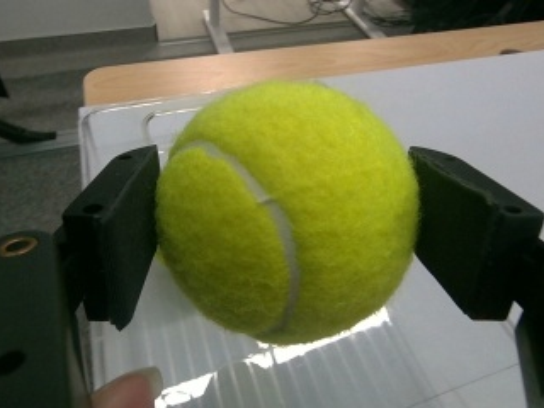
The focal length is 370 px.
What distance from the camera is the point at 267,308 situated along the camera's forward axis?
8.7 cm

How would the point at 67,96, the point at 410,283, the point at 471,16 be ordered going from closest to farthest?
the point at 410,283 → the point at 67,96 → the point at 471,16

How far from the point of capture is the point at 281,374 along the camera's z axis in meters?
0.196

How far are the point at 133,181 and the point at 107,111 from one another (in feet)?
0.905

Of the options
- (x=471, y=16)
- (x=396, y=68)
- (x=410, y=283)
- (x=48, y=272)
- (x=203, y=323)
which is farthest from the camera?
(x=471, y=16)

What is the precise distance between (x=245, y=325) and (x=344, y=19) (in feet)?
7.366

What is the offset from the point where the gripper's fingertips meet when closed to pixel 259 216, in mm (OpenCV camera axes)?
(-3, 7, -28)

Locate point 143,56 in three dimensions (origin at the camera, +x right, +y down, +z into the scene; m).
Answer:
(-0.576, -0.658, 1.623)

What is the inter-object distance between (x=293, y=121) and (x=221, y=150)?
0.018m

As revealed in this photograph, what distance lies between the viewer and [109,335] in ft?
0.652

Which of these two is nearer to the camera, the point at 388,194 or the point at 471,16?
the point at 388,194

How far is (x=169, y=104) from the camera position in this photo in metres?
0.342

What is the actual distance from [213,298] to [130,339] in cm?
13.6

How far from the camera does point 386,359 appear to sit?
0.688 feet

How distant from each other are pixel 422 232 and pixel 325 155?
0.133ft

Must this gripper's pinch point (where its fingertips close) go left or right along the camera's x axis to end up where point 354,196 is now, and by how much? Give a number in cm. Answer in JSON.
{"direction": "right", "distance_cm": 1.8}

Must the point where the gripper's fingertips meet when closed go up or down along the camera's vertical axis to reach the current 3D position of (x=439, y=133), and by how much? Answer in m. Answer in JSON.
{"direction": "up", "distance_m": 0.062}

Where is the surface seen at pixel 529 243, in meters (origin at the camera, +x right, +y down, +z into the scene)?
(0.054, 0.008, 0.079)

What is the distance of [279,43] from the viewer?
5.912 feet

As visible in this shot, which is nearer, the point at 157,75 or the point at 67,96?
the point at 157,75

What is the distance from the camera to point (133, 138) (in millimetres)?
305

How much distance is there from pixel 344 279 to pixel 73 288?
0.190 feet

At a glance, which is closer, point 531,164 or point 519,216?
point 519,216

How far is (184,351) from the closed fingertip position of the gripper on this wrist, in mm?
132

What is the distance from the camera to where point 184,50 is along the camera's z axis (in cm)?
168.8

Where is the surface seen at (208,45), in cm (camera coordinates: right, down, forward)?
(-30.5, -75.6, 174.0)

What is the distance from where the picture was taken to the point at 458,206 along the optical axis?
0.089m
